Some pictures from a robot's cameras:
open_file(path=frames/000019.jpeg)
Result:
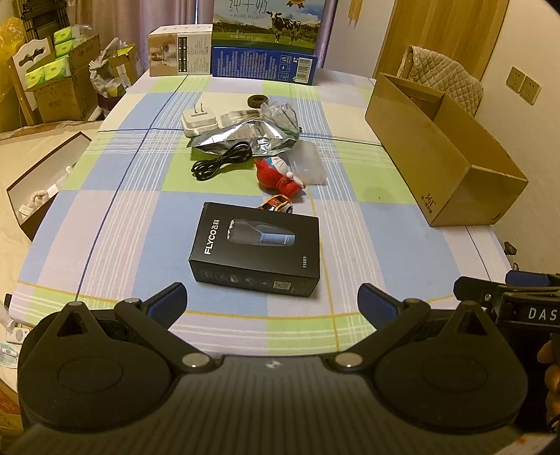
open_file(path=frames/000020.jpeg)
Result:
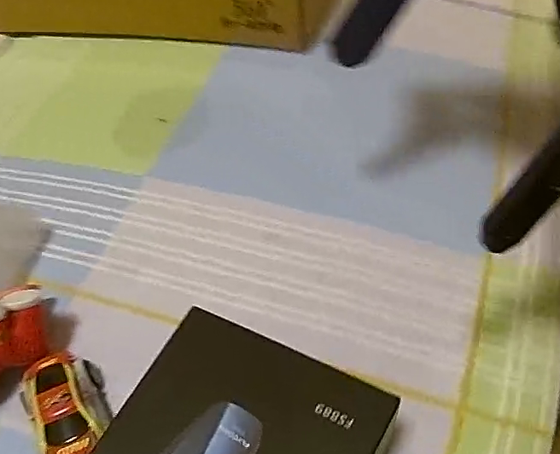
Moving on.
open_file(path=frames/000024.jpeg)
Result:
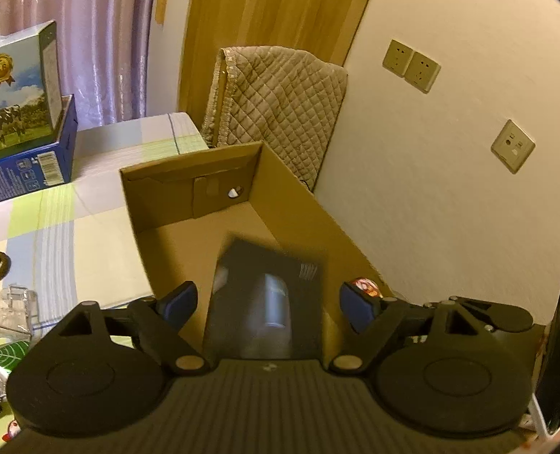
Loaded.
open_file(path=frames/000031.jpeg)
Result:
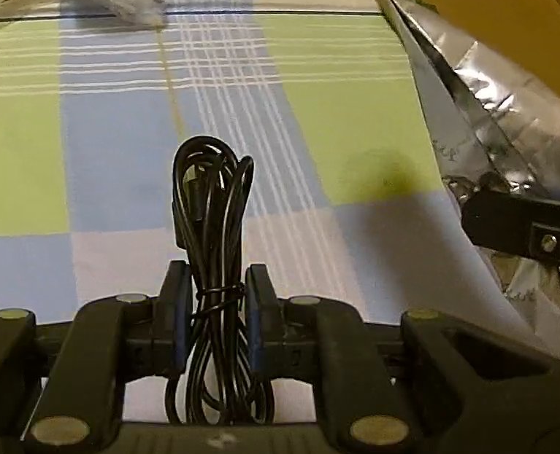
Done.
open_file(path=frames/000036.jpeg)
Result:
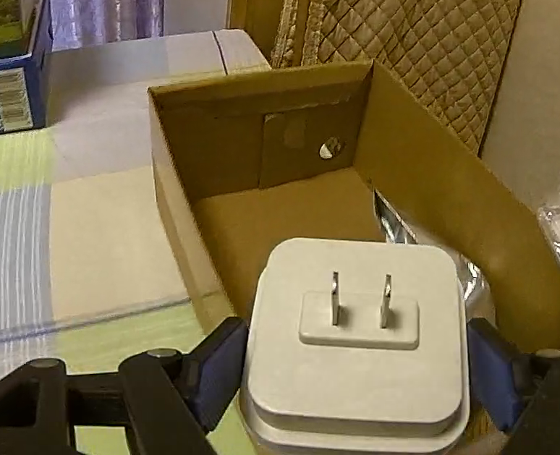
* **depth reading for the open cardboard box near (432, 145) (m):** 0.427
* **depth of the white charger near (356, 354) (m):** 0.125
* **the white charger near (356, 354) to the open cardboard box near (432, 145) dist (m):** 0.334
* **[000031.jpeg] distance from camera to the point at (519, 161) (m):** 0.163
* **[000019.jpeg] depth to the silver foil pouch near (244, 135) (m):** 0.400
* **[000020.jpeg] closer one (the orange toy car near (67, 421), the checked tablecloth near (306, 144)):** orange toy car
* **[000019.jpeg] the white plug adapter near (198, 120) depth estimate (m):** 0.431
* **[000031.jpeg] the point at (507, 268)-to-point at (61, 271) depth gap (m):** 0.080
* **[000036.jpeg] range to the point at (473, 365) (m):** 0.121
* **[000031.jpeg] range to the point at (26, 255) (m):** 0.252
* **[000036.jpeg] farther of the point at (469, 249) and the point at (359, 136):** point at (359, 136)
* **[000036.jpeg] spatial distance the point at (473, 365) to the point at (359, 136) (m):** 0.432
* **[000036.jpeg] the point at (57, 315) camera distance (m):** 0.408
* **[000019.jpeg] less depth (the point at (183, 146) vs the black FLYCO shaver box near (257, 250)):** black FLYCO shaver box near (257, 250)
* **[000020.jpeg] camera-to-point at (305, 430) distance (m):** 0.186
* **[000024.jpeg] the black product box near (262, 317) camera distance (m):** 0.128
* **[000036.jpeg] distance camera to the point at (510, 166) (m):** 0.951
